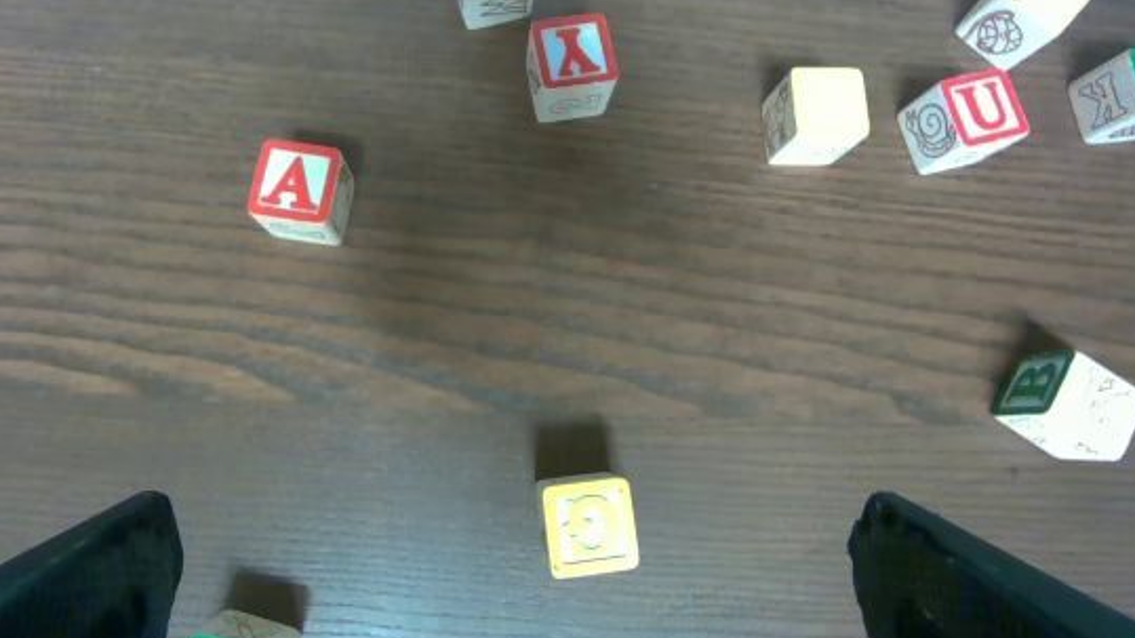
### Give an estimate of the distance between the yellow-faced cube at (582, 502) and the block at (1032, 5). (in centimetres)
27.5

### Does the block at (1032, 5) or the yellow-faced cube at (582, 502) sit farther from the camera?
block

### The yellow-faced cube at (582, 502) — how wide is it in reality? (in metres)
0.030

